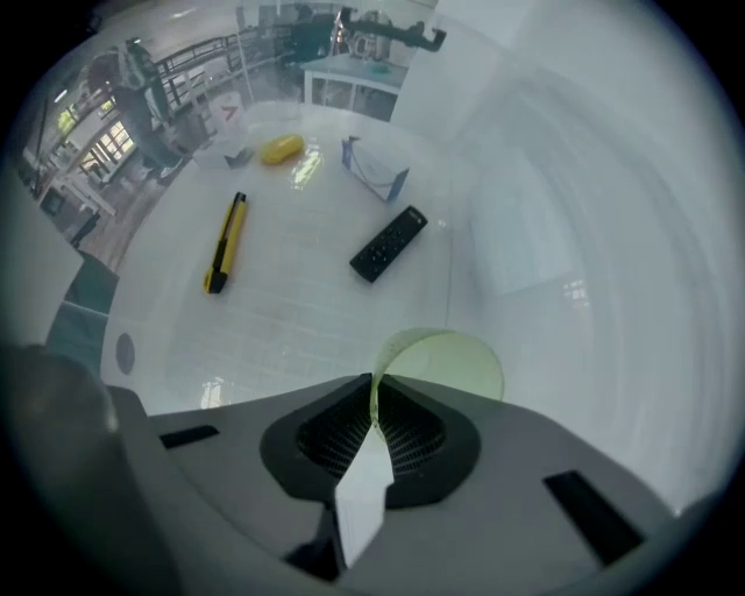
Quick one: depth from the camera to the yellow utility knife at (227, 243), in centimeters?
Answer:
The yellow utility knife at (227, 243) sits about 22.0 centimeters away.
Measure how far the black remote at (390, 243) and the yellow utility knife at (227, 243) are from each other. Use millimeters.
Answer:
It comes to 255 millimeters.
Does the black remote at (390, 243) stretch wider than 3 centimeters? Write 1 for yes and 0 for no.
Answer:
1
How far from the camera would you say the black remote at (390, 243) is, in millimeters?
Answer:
Its depth is about 265 millimeters.
